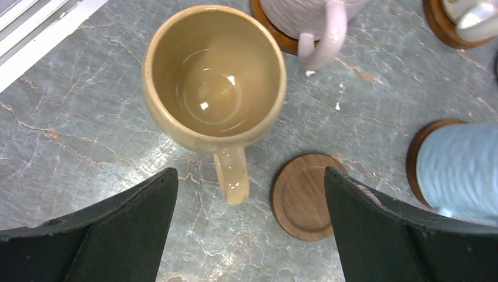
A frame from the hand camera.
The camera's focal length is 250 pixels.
Operator: Which way to the pale metal rail near 34,33 from the tool tip, left or right?
Robot: Left.
Operator: How far in front of the tool tip does the pale metal rail near 34,33 sit along the gripper's pointing direction, ignoring sideways offset?
Robot: ~0.133 m.
